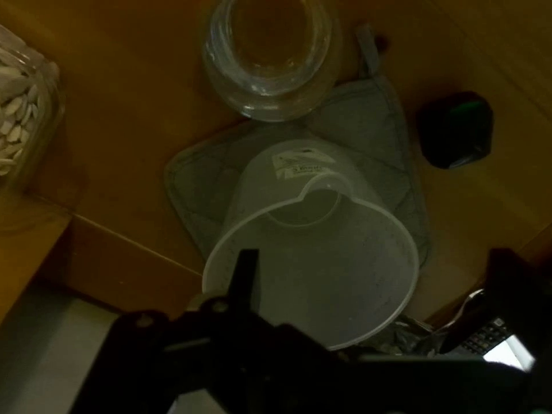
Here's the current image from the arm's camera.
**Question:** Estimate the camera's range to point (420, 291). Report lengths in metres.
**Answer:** 0.447m

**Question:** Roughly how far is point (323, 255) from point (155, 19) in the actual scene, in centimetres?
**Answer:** 22.7cm

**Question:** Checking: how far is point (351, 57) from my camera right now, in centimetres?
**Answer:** 31.9cm

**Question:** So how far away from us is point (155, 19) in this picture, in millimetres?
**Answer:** 303mm

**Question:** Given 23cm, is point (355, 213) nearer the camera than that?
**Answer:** no

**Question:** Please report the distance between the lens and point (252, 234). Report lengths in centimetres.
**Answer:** 37.9cm

